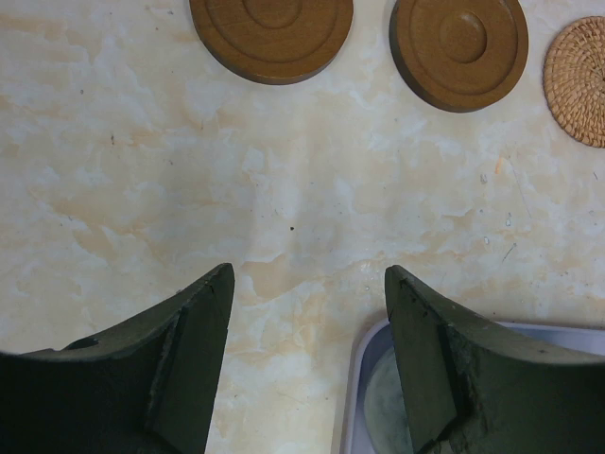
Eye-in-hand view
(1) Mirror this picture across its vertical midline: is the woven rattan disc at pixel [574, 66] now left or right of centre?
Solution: left
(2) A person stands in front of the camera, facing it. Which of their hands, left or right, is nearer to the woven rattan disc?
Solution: left
